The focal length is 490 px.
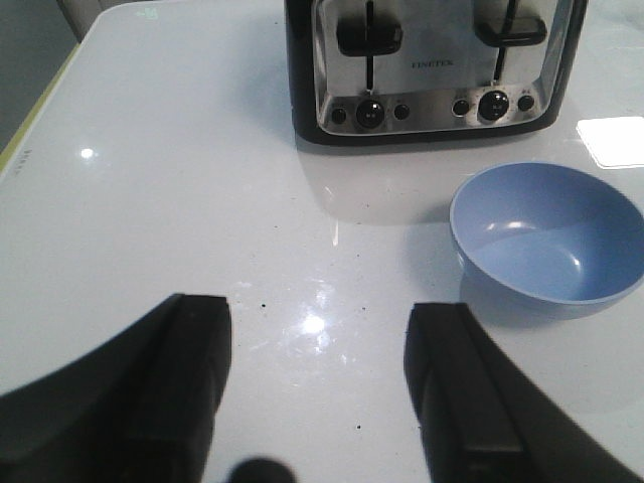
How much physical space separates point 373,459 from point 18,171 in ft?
1.514

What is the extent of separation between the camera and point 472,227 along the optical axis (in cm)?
40.0

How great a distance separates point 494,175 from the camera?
1.295 ft

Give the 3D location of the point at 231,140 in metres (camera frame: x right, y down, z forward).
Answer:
(-0.099, -0.086, 0.537)

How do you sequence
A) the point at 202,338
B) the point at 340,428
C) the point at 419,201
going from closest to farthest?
the point at 202,338 < the point at 340,428 < the point at 419,201

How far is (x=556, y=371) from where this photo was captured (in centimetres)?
33.3

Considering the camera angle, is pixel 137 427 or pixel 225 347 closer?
pixel 137 427

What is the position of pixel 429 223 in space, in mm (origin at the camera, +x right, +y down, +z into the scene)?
(93, 4, 433)

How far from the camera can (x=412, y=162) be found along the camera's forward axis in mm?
491

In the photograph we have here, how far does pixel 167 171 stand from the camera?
1.669 feet

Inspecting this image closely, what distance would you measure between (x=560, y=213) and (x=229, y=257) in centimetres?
27.5

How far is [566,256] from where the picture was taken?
0.393m

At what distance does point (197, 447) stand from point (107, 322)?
0.342m

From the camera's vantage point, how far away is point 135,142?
0.547m

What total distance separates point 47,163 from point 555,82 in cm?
51.6

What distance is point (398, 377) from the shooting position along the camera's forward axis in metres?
0.337

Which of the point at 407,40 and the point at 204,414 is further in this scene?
the point at 407,40

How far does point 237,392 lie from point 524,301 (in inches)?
7.86

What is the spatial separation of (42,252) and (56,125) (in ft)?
0.675

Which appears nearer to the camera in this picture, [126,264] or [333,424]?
[333,424]

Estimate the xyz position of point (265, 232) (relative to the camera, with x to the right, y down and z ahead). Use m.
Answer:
(-0.051, 0.012, 0.439)

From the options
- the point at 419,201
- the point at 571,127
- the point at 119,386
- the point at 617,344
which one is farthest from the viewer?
the point at 571,127

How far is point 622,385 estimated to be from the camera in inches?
12.73
